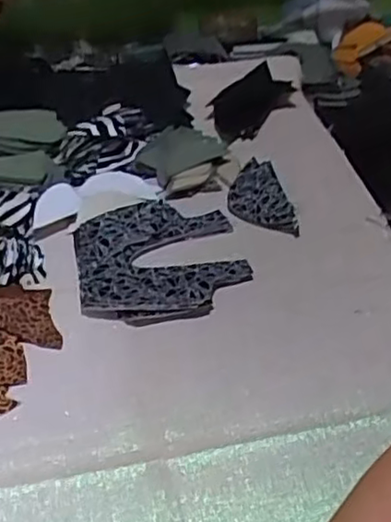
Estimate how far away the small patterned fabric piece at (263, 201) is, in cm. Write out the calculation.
Edges: (268, 160), (269, 229)
Real size ~ 9.1 cm
Size in the image = sqrt((269 - 268)**2 + (229 - 160)**2) = 69 px
Focal length ~ 680 px
Depth = focal length * real size / size in the image = 680 * 9.1 / 69 = 89.7 cm
